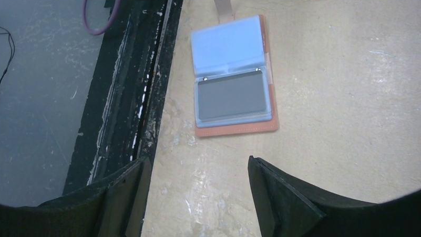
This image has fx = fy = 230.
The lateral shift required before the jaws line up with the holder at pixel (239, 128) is 5.0 centimeters right.
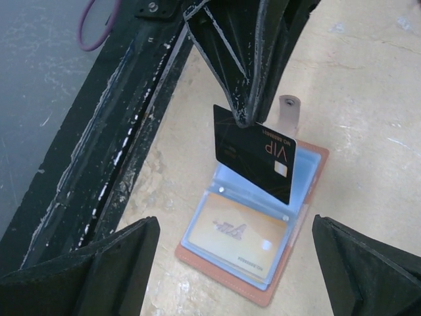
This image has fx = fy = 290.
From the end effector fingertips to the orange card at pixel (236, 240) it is 13.3 centimeters.
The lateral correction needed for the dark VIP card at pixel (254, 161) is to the right.
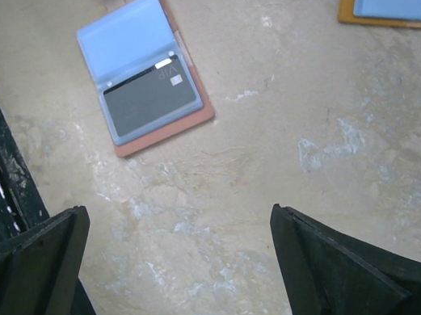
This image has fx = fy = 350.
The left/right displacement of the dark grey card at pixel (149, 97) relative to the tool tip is 2.9 centimeters left.
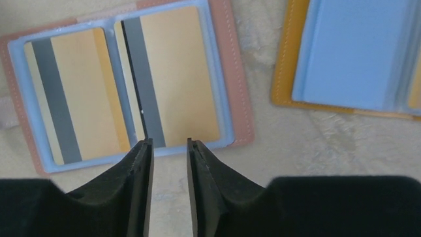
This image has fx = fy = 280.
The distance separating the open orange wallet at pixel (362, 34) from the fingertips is 14.6 centimeters.
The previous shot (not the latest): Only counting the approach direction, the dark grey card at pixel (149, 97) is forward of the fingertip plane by 19.9 centimeters.
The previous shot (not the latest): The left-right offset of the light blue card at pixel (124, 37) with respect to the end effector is 5.6 centimeters left.
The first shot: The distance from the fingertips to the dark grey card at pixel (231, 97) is 16.0 centimeters.
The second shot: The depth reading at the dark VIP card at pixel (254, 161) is 21.1 centimeters.
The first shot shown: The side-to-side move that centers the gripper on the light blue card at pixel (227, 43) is 3.9 centimeters right.
